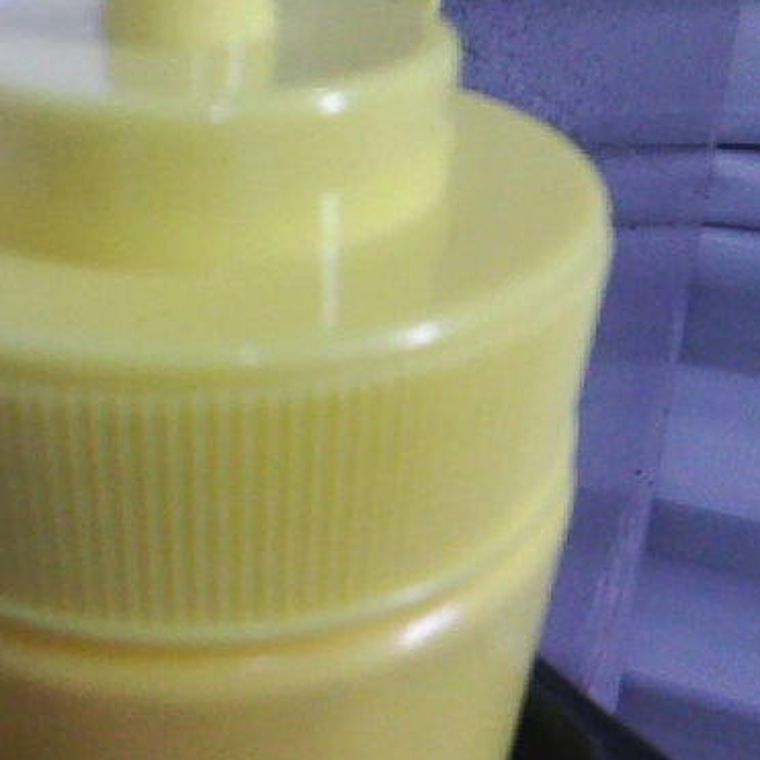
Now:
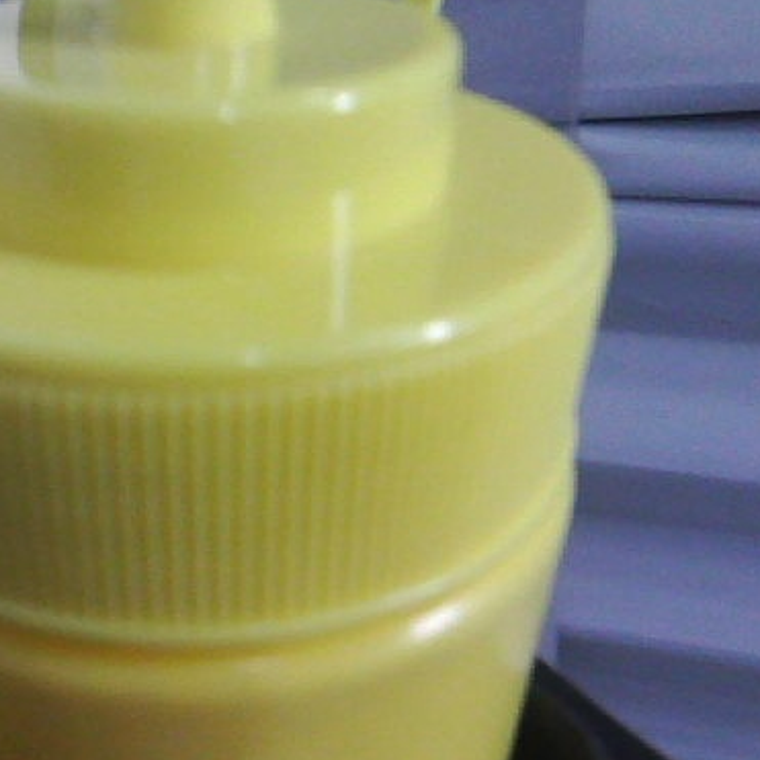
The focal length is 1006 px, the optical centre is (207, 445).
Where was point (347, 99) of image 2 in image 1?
moved
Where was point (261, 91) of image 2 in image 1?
moved
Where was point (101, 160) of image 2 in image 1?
moved
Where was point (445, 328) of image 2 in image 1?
moved
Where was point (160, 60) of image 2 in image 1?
moved
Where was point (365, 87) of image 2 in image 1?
moved
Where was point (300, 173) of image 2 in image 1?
moved
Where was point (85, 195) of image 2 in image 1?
moved
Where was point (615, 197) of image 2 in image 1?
[743, 230]
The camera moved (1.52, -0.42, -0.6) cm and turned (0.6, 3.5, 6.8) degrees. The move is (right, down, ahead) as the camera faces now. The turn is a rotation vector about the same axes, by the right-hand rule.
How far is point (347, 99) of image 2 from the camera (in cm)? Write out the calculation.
In image 1: it moved, so can't triangulate
Depth ≈ 6.2 cm
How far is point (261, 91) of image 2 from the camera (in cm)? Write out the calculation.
In image 1: it moved, so can't triangulate
Depth ≈ 6.1 cm
